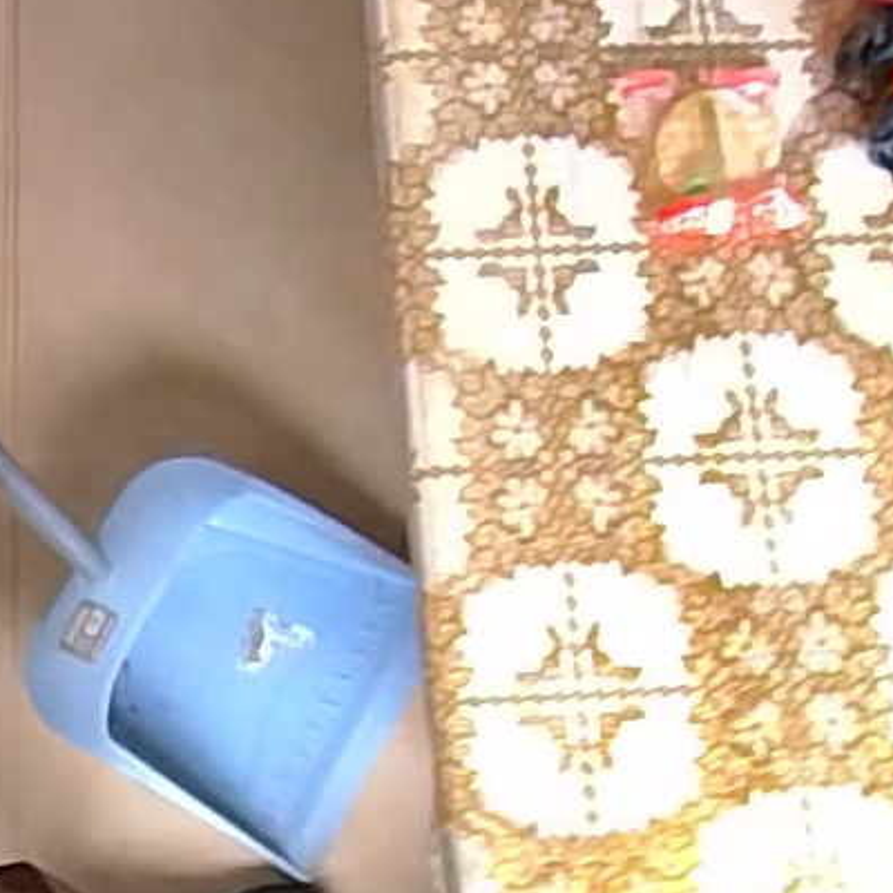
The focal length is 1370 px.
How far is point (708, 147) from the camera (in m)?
0.777
